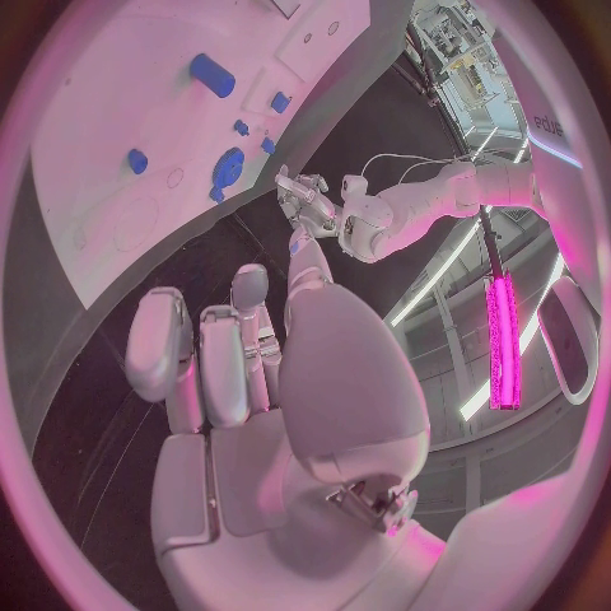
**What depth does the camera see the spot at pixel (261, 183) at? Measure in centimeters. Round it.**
Looks like 43 centimeters.

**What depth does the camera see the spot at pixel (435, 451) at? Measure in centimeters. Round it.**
Looks like 112 centimeters.

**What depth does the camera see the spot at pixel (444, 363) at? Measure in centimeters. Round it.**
Looks like 216 centimeters.

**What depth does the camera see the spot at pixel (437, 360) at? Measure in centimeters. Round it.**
Looks like 226 centimeters.

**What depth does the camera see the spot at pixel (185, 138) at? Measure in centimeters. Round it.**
Looks like 12 centimeters.

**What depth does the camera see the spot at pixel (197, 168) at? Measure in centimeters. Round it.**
Looks like 17 centimeters.

